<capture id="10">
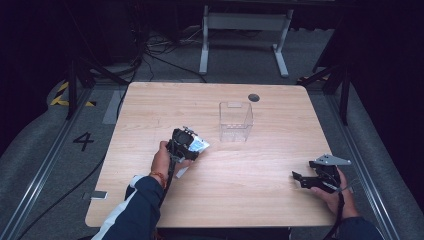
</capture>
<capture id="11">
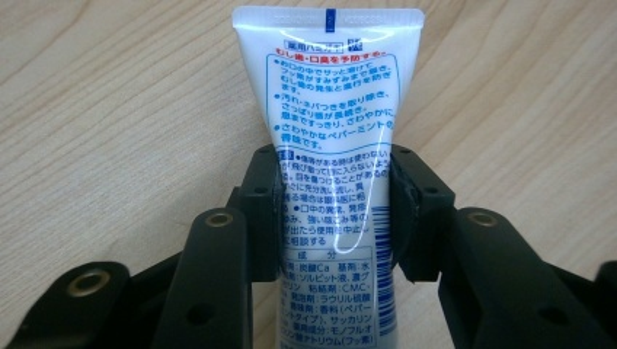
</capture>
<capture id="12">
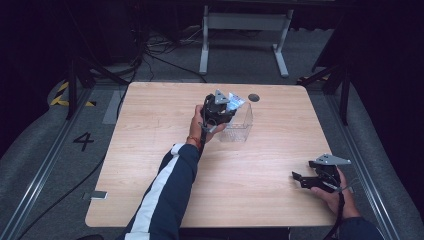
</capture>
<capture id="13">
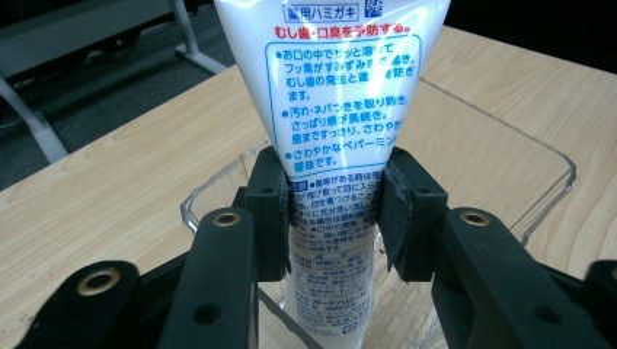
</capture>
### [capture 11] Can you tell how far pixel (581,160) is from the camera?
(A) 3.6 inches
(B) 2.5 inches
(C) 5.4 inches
C

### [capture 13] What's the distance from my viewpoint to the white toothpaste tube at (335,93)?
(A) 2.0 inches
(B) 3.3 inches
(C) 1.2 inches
B

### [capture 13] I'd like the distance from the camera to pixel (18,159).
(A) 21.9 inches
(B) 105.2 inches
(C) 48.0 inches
C

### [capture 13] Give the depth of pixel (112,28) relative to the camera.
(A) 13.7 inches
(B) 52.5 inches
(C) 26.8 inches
B

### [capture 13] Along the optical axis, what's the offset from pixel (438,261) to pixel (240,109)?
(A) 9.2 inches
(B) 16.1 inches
A

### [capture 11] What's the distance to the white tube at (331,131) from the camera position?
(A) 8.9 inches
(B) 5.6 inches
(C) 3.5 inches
C

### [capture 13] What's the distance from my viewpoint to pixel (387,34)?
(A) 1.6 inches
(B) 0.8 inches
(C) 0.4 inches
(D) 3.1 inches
D

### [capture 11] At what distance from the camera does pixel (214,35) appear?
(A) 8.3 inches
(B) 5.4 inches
B

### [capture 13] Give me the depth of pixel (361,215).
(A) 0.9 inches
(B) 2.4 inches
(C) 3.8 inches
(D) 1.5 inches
C

